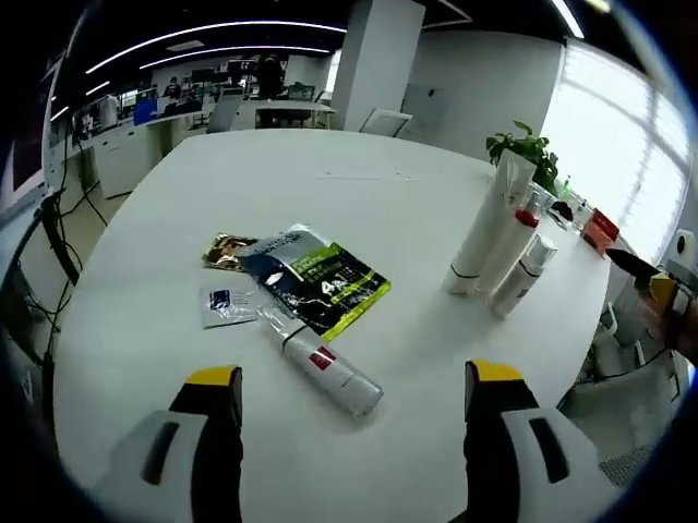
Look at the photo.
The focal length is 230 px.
does the camera sit more than 380mm from the green-black sachet at (322, 286)
Reply YES or NO. Answer: NO
What distance separates pixel (528, 367) from the camera? Report lengths in millimetres. Digits only. Answer: 203
Quick one: depth of pixel (419, 126)? Report lengths in millimetres. Digits only. Answer: 3047
Estimate depth: pixel (291, 388). Report lengths in millimetres. Digits only. Answer: 163
Give me the range from the camera to the fallen white bottle at (327, 369). Report lengths in millimetres. Digits only. Answer: 154
Camera distance of pixel (301, 217)? Report lengths in millimetres. Digits only. Answer: 349
Tell me which of pixel (405, 108) and pixel (289, 413) sits nearer to the lens. Answer: pixel (289, 413)
If you stretched a string from the fallen white bottle at (327, 369) straight to pixel (419, 126), how long would it be? Report lengths in millimetres. Digits only. Answer: 3753
